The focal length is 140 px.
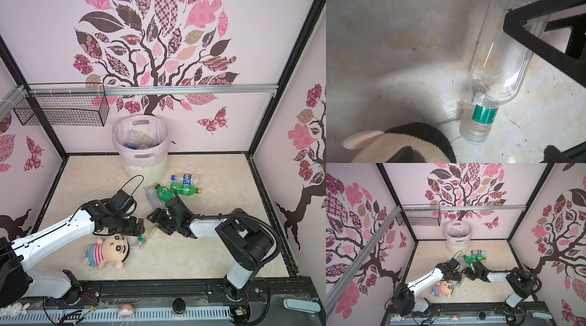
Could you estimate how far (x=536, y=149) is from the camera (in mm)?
235

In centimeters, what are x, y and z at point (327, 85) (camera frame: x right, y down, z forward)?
(-13.7, 0.3, 17.6)

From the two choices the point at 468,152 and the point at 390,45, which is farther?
the point at 468,152

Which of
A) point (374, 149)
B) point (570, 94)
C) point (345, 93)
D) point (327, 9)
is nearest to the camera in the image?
point (374, 149)

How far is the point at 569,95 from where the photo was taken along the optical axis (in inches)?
8.50

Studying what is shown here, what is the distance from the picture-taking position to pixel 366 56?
6.77 inches

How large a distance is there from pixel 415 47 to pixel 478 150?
169 millimetres

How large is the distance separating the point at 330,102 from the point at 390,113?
0.061 meters

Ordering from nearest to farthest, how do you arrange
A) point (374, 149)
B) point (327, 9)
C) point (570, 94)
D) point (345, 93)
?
point (374, 149) → point (327, 9) → point (345, 93) → point (570, 94)

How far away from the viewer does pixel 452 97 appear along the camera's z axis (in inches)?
7.64

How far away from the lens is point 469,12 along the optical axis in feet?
0.557

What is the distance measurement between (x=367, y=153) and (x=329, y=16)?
0.432 feet

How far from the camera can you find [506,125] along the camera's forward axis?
21.5cm

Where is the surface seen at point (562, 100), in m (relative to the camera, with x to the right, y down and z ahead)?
(0.185, 0.031, 0.216)

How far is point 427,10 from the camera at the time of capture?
16.5cm

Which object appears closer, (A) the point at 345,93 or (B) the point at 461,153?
(A) the point at 345,93

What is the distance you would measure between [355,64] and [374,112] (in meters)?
0.056

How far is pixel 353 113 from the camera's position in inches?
7.33

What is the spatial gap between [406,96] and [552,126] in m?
0.242

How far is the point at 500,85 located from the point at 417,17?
0.118m

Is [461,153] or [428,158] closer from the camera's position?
[428,158]

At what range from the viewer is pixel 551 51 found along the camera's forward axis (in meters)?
0.086

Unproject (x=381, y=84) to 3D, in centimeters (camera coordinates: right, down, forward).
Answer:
(-8.5, 0.2, 18.1)
